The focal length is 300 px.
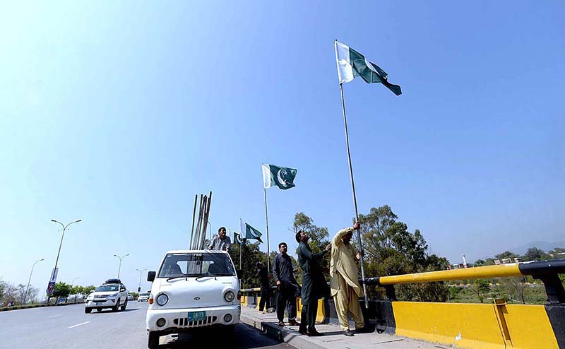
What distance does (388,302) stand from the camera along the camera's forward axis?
5.05 m

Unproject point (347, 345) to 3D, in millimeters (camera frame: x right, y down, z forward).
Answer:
(955, 2493, 4324)

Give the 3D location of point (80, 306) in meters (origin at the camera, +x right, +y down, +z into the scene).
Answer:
(-19.55, 12.77, 28.69)

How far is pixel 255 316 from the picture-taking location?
30.9 ft

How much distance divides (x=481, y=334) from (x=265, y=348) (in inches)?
137

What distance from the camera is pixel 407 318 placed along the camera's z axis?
4.58 m

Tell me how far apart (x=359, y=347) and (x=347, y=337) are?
0.92m

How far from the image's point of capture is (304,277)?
5.68 metres

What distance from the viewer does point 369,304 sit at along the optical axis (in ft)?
17.8

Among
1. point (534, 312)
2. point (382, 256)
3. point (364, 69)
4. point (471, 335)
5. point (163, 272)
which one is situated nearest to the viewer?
point (534, 312)

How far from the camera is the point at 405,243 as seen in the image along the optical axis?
35781 millimetres

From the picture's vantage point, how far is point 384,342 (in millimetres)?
4363

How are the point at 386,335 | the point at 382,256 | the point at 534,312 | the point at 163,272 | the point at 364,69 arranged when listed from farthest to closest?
the point at 382,256 > the point at 364,69 > the point at 163,272 > the point at 386,335 > the point at 534,312

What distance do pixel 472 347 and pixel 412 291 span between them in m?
32.9

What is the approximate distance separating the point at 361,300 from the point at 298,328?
1.65 meters

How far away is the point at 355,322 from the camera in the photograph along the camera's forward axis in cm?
526

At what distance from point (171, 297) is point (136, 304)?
36.1 m

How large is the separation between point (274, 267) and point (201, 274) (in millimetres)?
1730

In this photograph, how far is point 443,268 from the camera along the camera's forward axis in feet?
115

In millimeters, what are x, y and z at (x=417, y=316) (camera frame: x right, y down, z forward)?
(2009, 2103, 4395)

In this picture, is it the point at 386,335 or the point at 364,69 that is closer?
the point at 386,335

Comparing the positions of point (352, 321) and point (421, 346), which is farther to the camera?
point (352, 321)

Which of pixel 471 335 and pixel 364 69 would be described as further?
pixel 364 69
